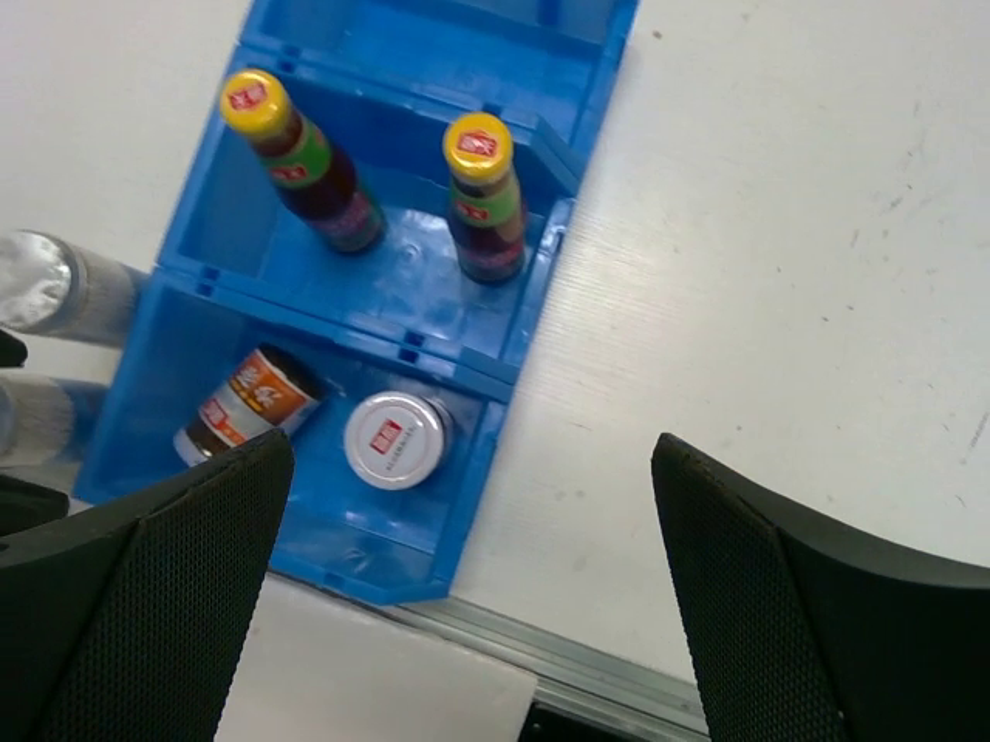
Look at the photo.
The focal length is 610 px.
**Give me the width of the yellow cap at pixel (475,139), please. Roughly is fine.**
3 cm

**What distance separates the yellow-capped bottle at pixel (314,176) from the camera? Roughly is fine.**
36 cm

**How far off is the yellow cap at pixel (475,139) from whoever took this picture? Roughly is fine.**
29 cm

